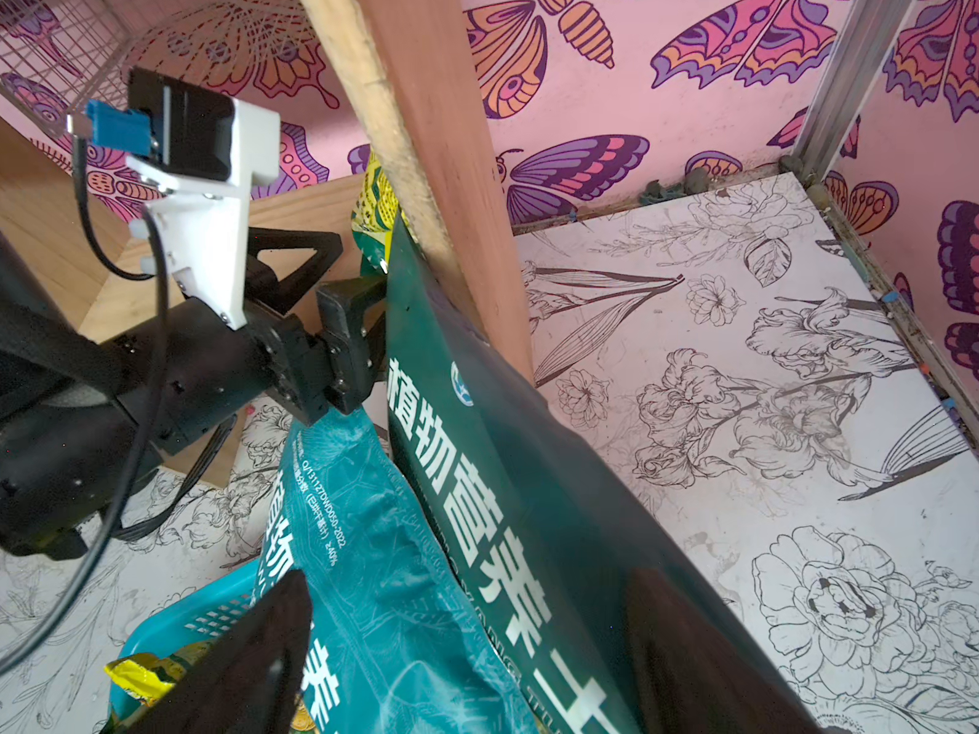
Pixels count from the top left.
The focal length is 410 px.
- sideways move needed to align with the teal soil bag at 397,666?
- Close to 3 centimetres to the left.
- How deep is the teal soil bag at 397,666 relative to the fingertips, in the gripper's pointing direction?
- I'd say 4 centimetres.
